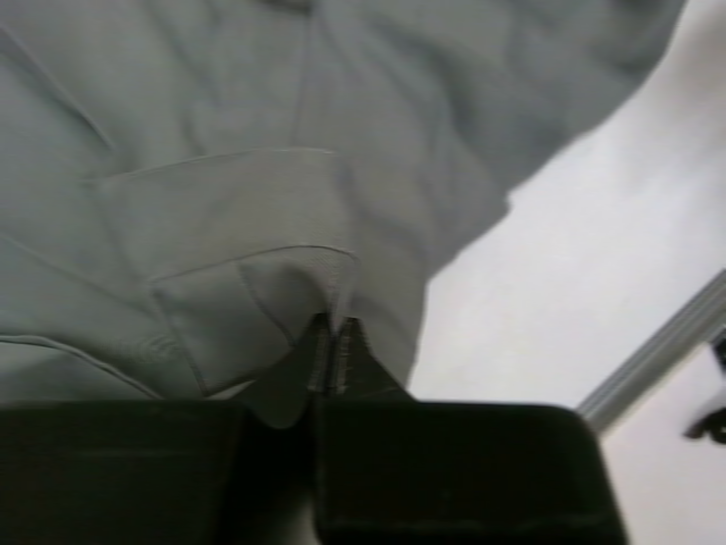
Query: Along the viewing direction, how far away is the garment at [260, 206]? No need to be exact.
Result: Roughly 0.21 metres.
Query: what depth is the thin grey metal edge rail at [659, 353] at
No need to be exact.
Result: Roughly 0.35 metres.
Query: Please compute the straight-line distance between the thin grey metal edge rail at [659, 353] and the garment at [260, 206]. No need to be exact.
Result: Roughly 0.33 metres.
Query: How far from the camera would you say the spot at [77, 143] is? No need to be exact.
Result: Roughly 0.21 metres.
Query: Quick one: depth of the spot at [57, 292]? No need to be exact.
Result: Roughly 0.21 metres.
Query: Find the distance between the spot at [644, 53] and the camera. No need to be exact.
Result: Roughly 0.28 metres.
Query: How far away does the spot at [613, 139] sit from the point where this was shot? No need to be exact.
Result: Roughly 0.31 metres.
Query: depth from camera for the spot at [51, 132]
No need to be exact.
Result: Roughly 0.20 metres.
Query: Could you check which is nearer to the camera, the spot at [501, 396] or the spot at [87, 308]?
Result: The spot at [87, 308].
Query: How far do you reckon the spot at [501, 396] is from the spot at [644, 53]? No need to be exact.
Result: Roughly 0.24 metres.
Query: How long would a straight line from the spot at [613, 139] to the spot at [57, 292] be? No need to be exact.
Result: Roughly 0.35 metres.
